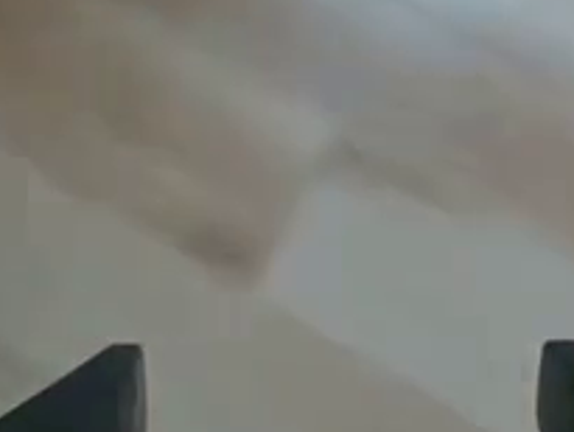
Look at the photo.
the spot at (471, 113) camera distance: 8.2 in.
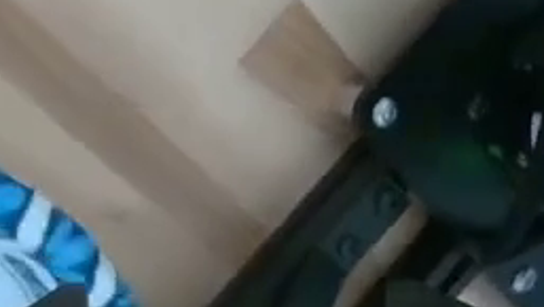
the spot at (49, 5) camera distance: 8.0 in.
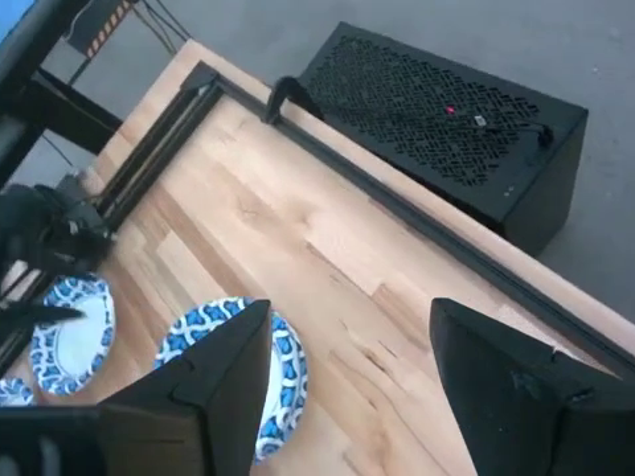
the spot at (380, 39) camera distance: 37.8 in.
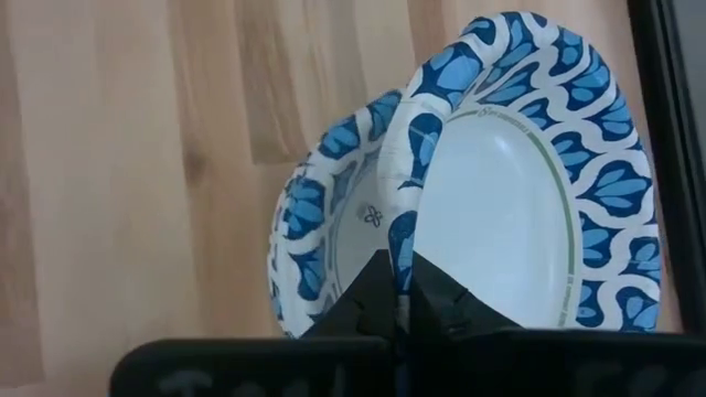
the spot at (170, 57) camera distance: 9.3 in.
